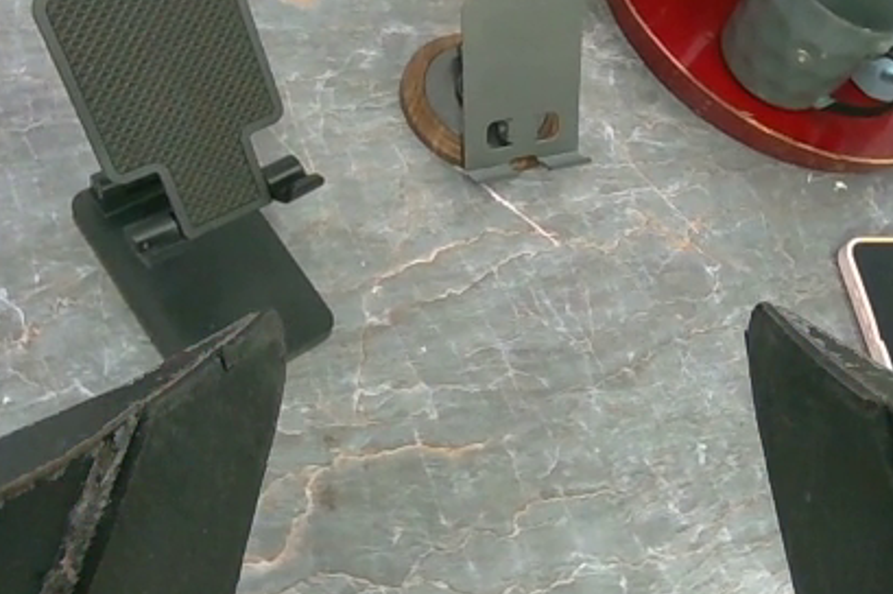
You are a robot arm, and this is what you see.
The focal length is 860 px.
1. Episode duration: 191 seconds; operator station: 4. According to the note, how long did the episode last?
The episode lasted 191 seconds.
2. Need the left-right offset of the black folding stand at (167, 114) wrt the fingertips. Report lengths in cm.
left by 12.3 centimeters
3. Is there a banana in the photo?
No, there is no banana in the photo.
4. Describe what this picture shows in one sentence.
Two open gripper jaws reach over a grey marble-patterned surface with a black stand, a grey stand with a round wooden-edged base, a red tray with a cup on it, and part of a phone-like object at the right.
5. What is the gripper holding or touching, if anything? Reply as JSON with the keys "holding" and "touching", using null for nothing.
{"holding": null, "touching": null}
